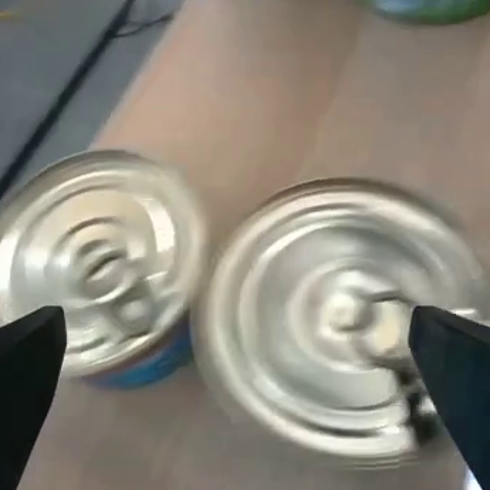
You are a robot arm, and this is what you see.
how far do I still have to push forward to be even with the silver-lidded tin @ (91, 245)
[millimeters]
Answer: About 49mm.
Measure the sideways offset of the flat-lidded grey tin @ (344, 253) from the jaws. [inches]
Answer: Right: 1.2in.
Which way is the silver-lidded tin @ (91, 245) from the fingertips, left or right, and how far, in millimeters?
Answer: Left: 46mm.
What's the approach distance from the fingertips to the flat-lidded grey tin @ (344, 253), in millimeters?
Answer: About 25mm.
